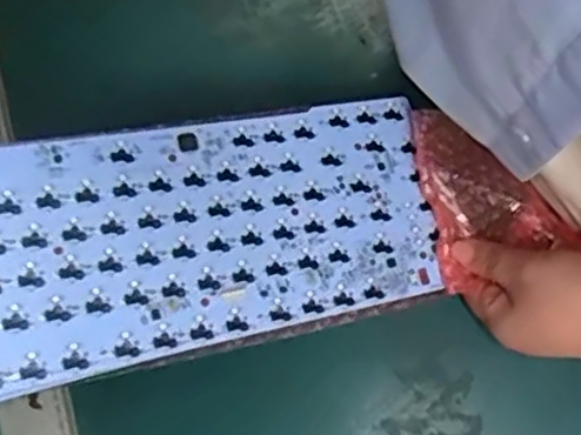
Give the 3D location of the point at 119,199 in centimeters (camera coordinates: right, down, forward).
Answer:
(-8.9, -1.0, 41.8)

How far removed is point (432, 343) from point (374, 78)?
177mm

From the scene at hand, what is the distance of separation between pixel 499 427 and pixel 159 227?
22.8 cm

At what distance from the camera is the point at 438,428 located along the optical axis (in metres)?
0.467

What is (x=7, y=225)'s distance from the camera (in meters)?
0.396

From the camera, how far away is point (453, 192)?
46.4 cm

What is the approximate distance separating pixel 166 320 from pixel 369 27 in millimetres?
248

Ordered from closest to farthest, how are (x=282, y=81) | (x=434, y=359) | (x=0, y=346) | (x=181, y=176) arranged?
(x=0, y=346), (x=181, y=176), (x=434, y=359), (x=282, y=81)

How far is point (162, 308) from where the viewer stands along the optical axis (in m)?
0.408

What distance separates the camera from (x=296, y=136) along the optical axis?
462 millimetres

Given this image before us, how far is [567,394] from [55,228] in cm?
30.2

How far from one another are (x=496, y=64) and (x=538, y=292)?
172mm

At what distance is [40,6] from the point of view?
1.815ft

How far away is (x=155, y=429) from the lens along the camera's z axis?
20.63 inches

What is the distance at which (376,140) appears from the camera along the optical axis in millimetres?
478

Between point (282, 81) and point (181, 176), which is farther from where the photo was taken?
point (282, 81)

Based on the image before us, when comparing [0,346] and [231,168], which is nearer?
[0,346]

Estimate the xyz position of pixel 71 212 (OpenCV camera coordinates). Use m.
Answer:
(-0.111, -0.003, 0.408)

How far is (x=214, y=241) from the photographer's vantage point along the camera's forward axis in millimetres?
427

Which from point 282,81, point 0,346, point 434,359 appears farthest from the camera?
point 282,81

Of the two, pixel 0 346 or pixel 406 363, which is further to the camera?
pixel 406 363

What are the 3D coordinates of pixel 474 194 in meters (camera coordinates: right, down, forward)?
(0.110, -0.014, 0.461)
